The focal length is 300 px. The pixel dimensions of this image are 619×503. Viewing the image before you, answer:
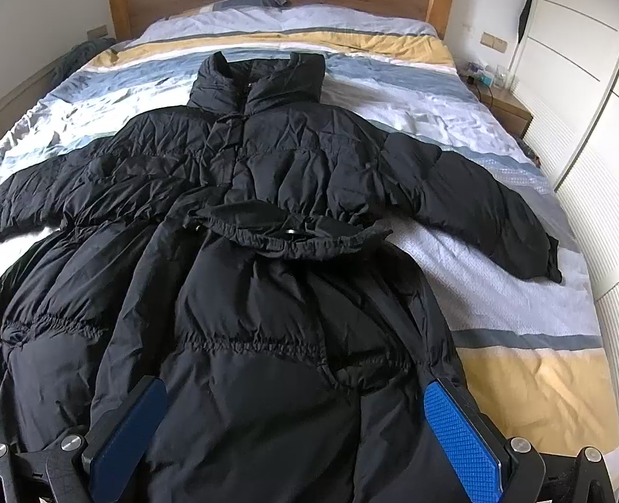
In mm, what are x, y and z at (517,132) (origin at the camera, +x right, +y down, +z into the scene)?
(1153, -702, 1315)

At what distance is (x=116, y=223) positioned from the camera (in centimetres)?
32.0

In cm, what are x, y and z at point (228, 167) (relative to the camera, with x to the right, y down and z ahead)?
(-12.3, -13.4, 45.1)

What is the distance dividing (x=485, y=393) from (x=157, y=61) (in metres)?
1.38

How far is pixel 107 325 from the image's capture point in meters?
0.23

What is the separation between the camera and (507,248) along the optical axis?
0.37 metres

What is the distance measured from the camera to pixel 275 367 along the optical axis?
0.23 m

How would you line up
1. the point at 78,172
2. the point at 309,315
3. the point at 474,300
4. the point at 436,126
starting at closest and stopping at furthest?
1. the point at 309,315
2. the point at 474,300
3. the point at 78,172
4. the point at 436,126

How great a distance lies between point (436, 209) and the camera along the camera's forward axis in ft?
1.25

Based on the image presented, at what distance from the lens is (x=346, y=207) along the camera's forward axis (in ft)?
1.17

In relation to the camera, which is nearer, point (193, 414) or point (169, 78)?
point (193, 414)

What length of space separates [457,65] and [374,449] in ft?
6.26

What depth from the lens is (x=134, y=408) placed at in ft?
0.25

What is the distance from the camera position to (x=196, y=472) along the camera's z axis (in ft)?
0.53

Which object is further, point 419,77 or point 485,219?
point 419,77

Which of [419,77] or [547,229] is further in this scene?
[419,77]

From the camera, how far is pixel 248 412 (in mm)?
198

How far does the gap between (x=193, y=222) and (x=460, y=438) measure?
0.33m

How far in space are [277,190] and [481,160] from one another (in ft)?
1.52

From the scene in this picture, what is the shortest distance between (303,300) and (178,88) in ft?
2.50

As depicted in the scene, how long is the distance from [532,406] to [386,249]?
26.9cm

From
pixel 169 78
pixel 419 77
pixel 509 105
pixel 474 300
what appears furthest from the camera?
pixel 509 105

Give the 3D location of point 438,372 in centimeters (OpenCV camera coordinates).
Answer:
(11.9, 10.5, 24.1)
